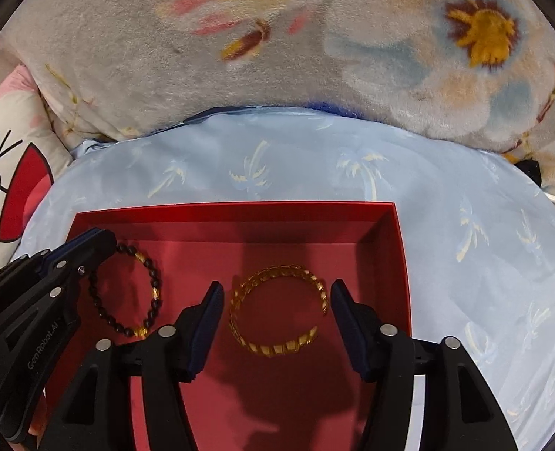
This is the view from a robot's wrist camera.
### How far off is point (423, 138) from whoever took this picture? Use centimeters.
17.9 cm

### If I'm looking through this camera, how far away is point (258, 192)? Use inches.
6.6 in

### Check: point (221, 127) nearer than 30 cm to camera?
Yes

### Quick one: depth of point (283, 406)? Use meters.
0.107 m

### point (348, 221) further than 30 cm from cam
No

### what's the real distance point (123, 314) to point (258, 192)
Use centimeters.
14.8 cm

